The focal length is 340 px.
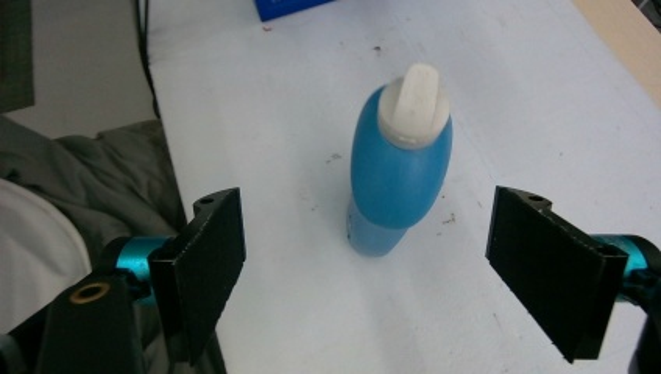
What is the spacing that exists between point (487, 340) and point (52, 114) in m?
1.427

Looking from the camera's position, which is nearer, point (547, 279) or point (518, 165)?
point (547, 279)

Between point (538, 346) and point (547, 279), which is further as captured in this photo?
point (538, 346)

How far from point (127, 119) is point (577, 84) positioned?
121.8 centimetres

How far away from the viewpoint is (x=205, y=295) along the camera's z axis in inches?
2.99

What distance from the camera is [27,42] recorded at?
4.063ft

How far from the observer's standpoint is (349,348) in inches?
11.71

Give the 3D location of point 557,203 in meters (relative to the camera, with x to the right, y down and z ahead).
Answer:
(0.224, 0.016, 0.331)

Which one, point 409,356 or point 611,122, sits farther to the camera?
point 611,122

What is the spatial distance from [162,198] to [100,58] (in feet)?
3.734

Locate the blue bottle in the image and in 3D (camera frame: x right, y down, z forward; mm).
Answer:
(399, 170), at (34, -8, 165)

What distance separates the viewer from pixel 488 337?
0.972ft

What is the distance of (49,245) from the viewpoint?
0.309 metres

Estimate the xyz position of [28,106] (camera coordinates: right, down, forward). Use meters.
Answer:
(-1.035, -0.275, 1.156)

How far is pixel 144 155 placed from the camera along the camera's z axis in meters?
0.397

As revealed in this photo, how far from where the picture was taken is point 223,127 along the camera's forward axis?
1.215 ft

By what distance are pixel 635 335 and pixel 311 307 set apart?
28.4 cm

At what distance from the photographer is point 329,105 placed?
14.72 inches
